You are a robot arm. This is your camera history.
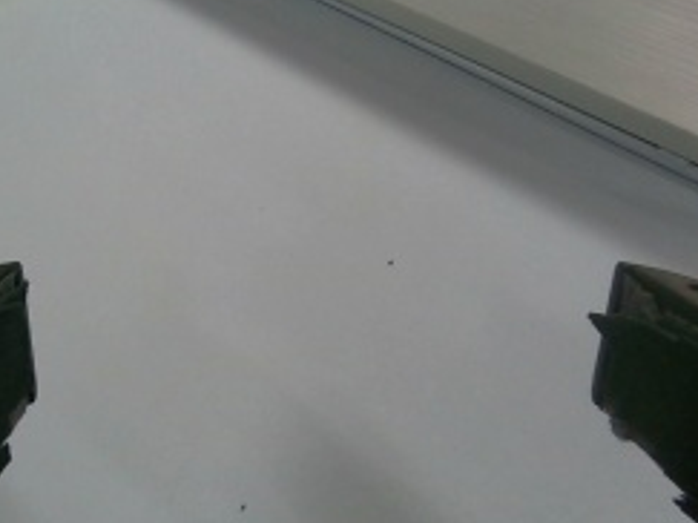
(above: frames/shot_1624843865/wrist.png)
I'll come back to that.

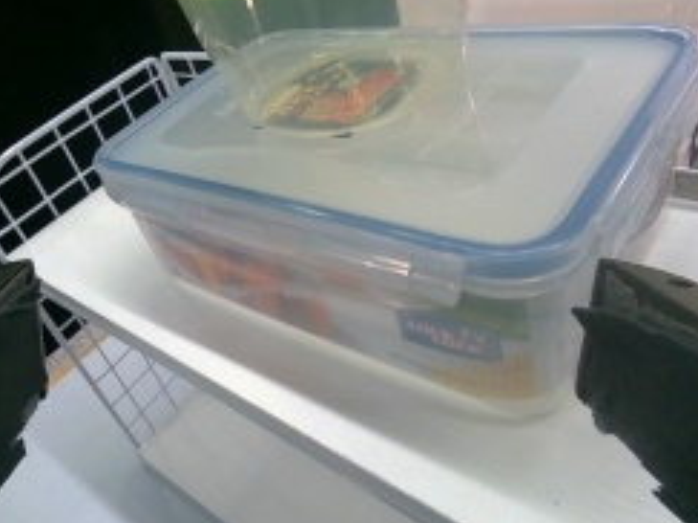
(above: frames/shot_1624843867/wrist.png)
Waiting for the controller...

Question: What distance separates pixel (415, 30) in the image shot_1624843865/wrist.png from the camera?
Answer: 25 centimetres.

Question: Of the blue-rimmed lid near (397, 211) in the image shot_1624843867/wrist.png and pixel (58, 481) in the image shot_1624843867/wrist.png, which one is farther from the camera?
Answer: Pixel (58, 481) in the image shot_1624843867/wrist.png.

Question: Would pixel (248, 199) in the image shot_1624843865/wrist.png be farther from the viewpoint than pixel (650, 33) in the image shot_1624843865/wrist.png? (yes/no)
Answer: No.

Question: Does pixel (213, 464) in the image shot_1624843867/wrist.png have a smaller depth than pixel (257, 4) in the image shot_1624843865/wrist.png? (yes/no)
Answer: No.

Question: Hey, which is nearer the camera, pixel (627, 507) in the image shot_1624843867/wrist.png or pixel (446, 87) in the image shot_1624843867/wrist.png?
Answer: Pixel (627, 507) in the image shot_1624843867/wrist.png.

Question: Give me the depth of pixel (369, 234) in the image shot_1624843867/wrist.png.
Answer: 17 centimetres.

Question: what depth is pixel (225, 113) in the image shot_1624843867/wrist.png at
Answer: 24 centimetres.

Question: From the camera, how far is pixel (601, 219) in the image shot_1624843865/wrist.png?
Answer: 21 centimetres.

